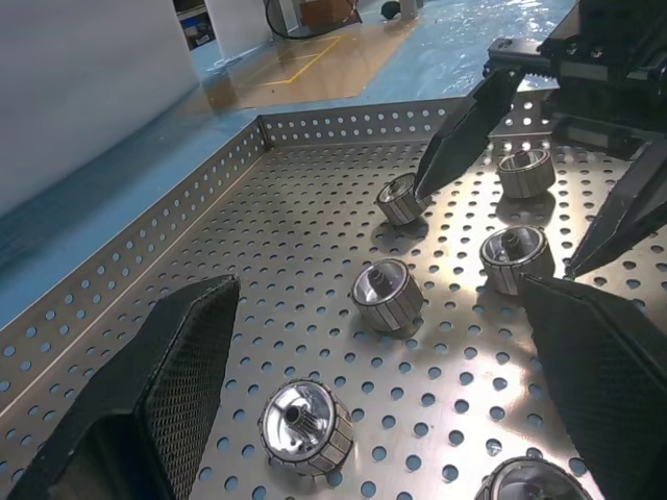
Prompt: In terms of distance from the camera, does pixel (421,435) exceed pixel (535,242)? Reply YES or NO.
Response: NO

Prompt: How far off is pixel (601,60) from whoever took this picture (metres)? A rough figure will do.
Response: about 0.17 meters

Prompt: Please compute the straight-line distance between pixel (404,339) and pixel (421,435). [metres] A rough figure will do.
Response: about 0.06 meters

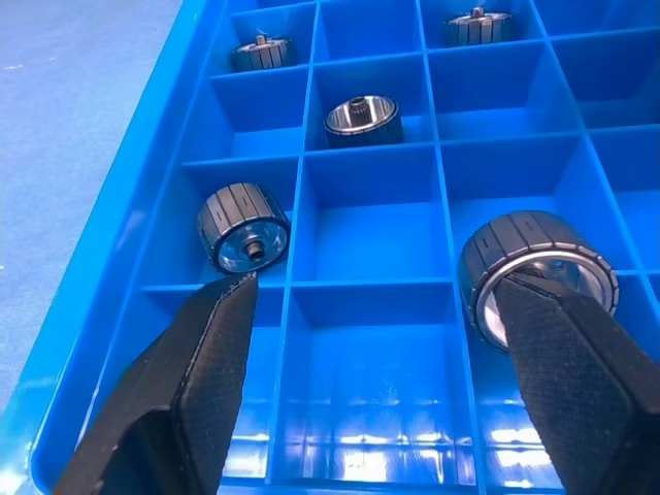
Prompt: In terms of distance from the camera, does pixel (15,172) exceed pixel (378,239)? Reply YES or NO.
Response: YES

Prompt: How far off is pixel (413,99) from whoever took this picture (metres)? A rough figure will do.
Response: about 0.19 meters

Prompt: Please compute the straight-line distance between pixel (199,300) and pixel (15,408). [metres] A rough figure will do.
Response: about 0.06 meters

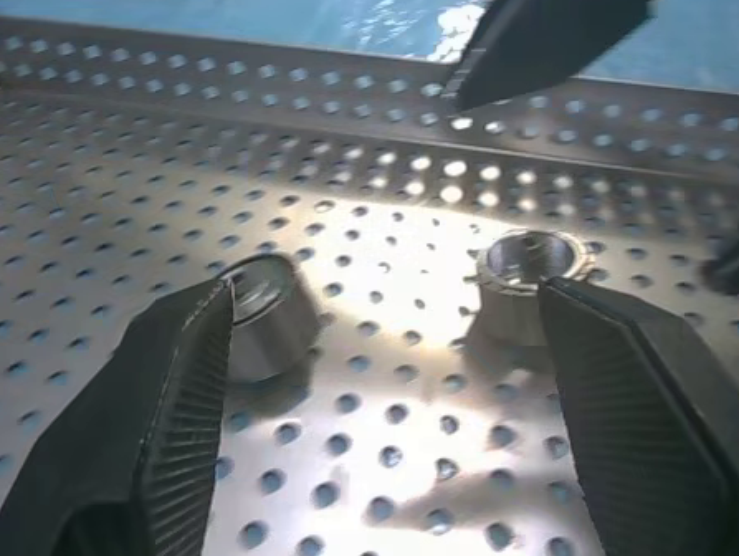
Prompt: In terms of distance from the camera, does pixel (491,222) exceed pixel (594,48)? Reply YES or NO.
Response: YES

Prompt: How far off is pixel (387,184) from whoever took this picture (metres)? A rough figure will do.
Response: about 0.27 meters

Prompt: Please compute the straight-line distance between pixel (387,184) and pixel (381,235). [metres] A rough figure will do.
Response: about 0.03 meters

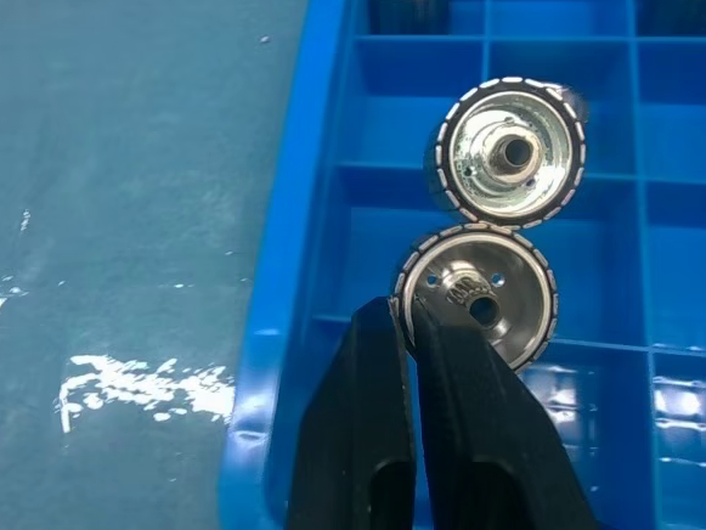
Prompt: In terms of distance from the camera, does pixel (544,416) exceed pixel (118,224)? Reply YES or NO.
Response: NO

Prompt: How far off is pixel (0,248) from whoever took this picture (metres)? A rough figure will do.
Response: about 0.24 meters

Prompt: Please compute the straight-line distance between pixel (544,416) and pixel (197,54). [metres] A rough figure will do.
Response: about 0.27 meters

